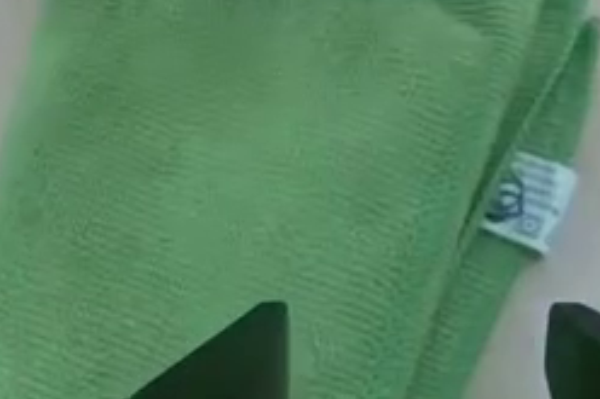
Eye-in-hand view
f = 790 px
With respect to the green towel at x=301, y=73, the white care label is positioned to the right in the frame.
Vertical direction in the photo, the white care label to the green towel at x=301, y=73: up.
